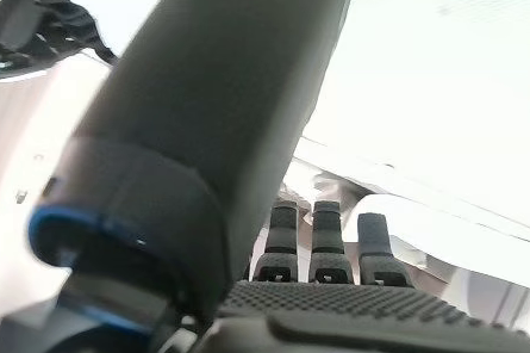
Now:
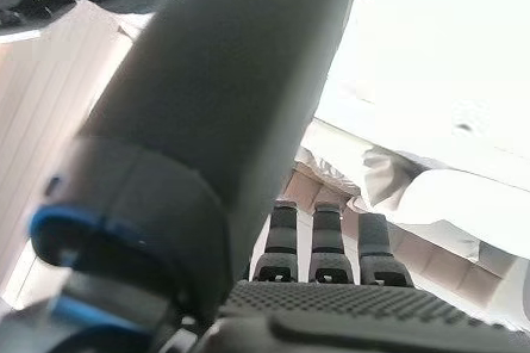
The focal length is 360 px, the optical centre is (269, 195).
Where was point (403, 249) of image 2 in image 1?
hidden
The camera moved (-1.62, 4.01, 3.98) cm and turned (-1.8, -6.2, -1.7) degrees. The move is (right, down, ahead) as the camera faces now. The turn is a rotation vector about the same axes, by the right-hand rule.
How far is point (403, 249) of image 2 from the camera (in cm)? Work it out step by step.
Match in image 1: hidden, so can't triangulate
Depth by eye: about 234.1 cm
